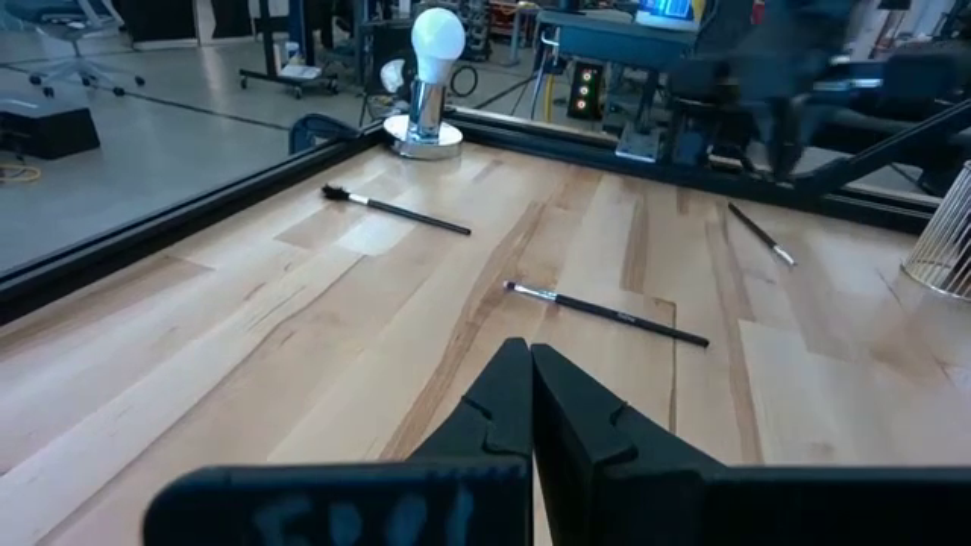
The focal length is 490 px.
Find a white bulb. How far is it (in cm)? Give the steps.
Location: (436, 32)
Opposite edges: (413, 46), (463, 46)
Size in pixels = 463 − 413 = 50 px
Real size ≈ 5.5 cm
Depth = focal length × real size / size in pixels = 490 × 5.5 / 50 = 53.9 cm
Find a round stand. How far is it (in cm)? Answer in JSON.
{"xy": [446, 149], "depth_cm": 57.8}
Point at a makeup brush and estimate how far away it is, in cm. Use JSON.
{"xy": [336, 194], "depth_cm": 45.4}
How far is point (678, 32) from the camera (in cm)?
81.2
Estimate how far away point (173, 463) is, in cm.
21.0
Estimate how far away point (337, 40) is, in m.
4.24
